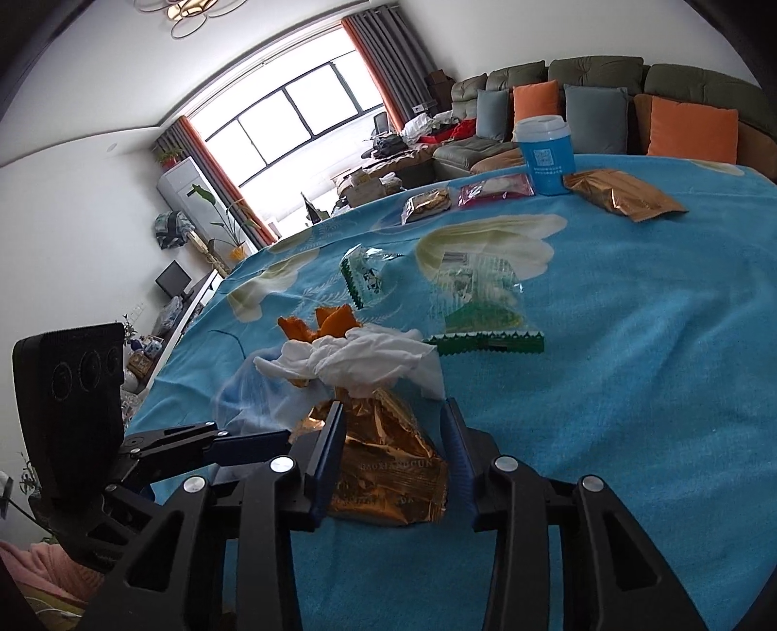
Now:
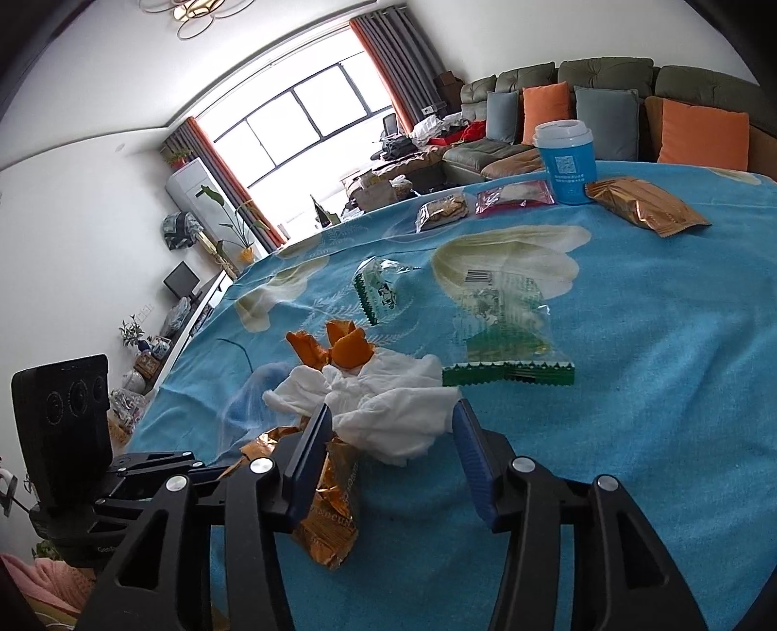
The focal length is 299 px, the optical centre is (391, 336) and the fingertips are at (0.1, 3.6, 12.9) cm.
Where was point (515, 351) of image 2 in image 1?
[489, 324]
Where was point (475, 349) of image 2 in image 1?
[453, 325]
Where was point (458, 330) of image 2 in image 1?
[434, 305]
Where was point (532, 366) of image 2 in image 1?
[504, 336]
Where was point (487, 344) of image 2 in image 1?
[463, 319]
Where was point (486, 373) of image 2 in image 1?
[461, 344]
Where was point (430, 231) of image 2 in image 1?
[414, 223]
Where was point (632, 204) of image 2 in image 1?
[607, 193]
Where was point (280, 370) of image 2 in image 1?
[272, 354]
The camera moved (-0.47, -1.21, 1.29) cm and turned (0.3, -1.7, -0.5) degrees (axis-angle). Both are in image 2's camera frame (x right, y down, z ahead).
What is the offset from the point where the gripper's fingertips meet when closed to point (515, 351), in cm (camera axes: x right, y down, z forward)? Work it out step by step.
Same point in image 1: (489, 324)
Lens distortion: small
With the camera's turn undone = (489, 324) rotated by (-0.3, 1.7, 0.5) degrees = (499, 326)
Shift in y = 326 - 351 = -25 px
Pixels from centre = 326 - 336 = -10 px
Depth = (focal length * move down - pixels from centre * move ahead) / shift = (299 * (-1.21) - (-10) * 1.29) / (-25) = (-361.79 - (-12.9)) / (-25) = -348.89 / (-25) = 14.0 cm
Right of the camera ~ 6.1 cm
Down from the camera ~ 0.7 cm
Offset = (right, down, depth) - fingertips = (6.1, 0.7, 14.0) - (0.1, 3.6, 12.9) = (6.0, -2.9, 1.1) cm
Is that point where the fingertips would close? no
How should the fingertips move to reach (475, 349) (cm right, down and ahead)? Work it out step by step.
Same point in image 1: (453, 325)
Lens distortion: small
With the camera's turn undone = (453, 325) rotated by (-0.3, 1.7, 0.5) degrees = (462, 327)
Shift in y = 327 - 349 = -22 px
Pixels from centre = 327 - 336 = -9 px
Depth = (focal length * move down - pixels from centre * move ahead) / shift = (299 * (-1.21) - (-9) * 1.29) / (-22) = (-361.79 - (-11.61)) / (-22) = -350.18 / (-22) = 15.9 cm
Right of the camera = (x - centre x) * depth / focal length = (475 - 391) * 15.9 / 299 = 4.5 cm
Down from the camera = (y - centre y) * depth / focal length = (349 - 336) * 15.9 / 299 = 0.7 cm
Offset = (right, down, depth) - fingertips = (4.5, 0.7, 15.9) - (0.1, 3.6, 12.9) = (4.4, -2.9, 3.0) cm
Is that point where the fingertips would close? no
